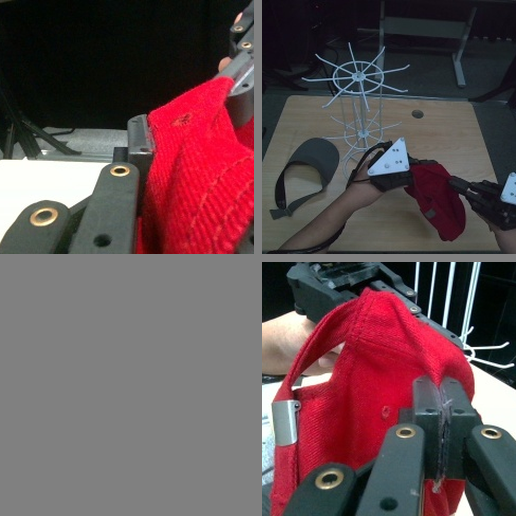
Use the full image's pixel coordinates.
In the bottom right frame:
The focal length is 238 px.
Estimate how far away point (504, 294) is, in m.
1.56
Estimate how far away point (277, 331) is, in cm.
21.4
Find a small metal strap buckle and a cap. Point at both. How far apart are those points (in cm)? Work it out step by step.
Small metal strap buckle: at (284, 421), depth ≈ 9.8 cm
Cap: at (366, 390), depth ≈ 12.0 cm
Difference across the image ≈ 3.2 cm
Depth difference = 12.0 − 9.8 = 2.2 cm
Straight-line distance = √(difference across the image² + depth difference²) = √(3.2² + 2.2²) = 3.9 cm
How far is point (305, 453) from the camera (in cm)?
10.1
